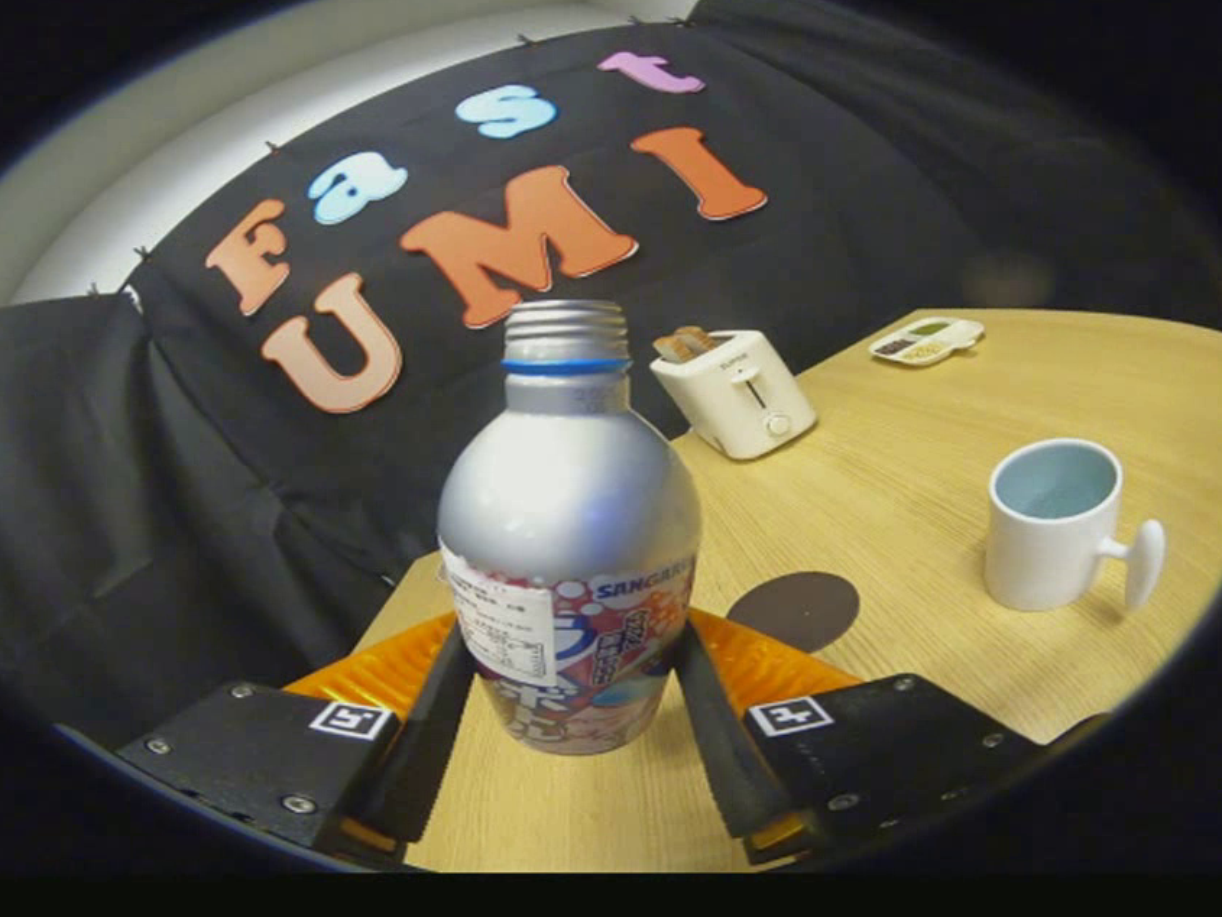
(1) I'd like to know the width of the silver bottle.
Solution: 2.2 in
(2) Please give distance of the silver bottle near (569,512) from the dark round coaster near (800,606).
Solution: 10.7 in
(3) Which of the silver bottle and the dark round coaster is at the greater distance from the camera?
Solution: the dark round coaster
